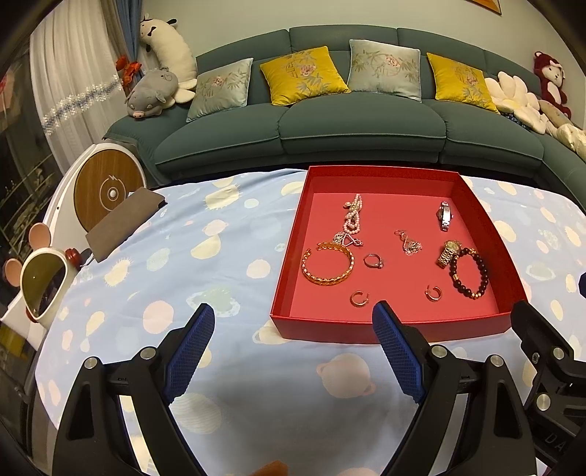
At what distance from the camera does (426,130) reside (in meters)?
0.710

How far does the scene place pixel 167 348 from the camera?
0.238 ft

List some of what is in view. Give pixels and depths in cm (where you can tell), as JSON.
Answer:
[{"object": "gold watch", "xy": [449, 253], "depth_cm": 21.9}, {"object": "green sofa", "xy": [359, 125], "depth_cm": 76.2}, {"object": "shallow red tray", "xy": [472, 198], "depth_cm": 23.1}, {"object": "silver pendant chain", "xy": [409, 242]}, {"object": "dark bead bracelet", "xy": [470, 273]}, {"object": "brown pouch", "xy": [125, 223], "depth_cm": 38.7}]

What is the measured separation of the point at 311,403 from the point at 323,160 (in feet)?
2.983

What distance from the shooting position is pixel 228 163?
100.3 centimetres

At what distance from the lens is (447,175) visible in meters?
0.282

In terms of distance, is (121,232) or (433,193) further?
(121,232)

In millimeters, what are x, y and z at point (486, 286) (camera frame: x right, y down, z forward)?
(217, 45, 185)

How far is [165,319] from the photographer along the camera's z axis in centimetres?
23.1

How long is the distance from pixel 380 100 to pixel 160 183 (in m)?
1.248

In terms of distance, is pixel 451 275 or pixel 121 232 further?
pixel 121 232

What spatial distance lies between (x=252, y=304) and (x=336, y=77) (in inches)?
49.23

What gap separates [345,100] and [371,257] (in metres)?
0.930

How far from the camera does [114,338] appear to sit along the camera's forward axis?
0.213 meters

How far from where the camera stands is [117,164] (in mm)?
807

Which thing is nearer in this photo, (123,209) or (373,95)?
(123,209)

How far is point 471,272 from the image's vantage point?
0.207 metres

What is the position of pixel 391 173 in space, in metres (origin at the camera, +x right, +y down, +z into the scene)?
(0.147, -0.110, 0.309)
